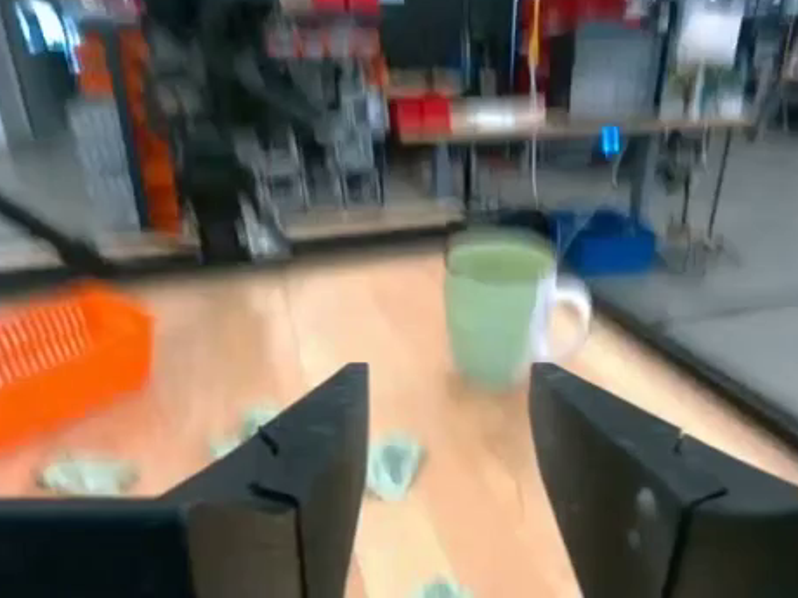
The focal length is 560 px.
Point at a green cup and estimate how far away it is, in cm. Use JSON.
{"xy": [503, 286], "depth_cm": 40.7}
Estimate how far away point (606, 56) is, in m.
2.347
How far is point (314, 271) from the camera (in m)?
0.701
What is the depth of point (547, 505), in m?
0.343
